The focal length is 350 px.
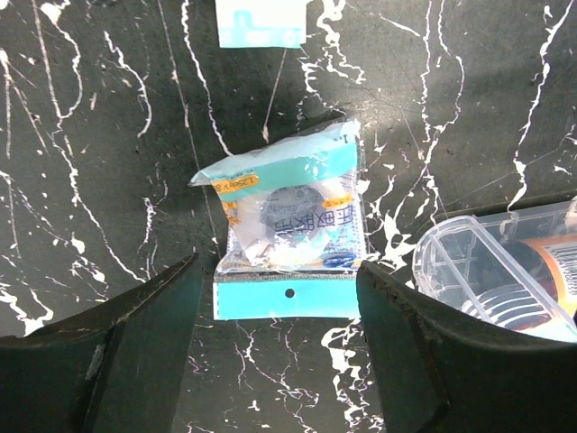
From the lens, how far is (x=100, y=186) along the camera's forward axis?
0.162 meters

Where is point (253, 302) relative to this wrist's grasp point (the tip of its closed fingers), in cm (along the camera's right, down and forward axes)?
(-1.2, 2.3, 2.6)

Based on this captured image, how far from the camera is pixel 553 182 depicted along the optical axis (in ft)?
0.580

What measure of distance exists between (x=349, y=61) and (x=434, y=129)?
50mm

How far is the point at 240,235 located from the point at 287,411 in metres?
0.198

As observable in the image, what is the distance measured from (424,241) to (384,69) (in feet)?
0.309

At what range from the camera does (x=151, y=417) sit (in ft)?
0.306

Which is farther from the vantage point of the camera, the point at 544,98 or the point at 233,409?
the point at 233,409

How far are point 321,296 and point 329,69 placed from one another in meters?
0.101

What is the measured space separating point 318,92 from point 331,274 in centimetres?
8.1

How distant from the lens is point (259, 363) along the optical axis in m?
0.247

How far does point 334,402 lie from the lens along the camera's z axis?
28.3cm

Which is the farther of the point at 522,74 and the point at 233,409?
the point at 233,409

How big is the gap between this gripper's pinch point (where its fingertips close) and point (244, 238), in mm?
20

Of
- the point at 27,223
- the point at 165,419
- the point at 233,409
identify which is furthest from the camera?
the point at 233,409

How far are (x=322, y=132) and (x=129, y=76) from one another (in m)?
0.079

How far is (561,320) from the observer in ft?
0.384

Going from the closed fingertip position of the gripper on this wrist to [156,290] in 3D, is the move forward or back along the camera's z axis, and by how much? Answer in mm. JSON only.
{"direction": "back", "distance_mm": 48}

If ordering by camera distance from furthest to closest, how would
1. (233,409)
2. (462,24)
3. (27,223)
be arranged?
(233,409) → (27,223) → (462,24)

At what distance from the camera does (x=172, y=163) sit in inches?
6.23

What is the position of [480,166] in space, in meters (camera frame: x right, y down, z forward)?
(0.096, -0.025, 0.169)

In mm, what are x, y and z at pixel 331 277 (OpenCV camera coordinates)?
(23, 27, 166)

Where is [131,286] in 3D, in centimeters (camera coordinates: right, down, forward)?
(-8.5, 3.8, 19.8)

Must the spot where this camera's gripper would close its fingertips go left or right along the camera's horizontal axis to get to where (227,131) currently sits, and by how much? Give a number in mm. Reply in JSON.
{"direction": "left", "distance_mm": 21}

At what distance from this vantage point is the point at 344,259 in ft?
0.529

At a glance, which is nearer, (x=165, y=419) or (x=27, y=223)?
(x=165, y=419)

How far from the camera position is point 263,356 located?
0.242 m
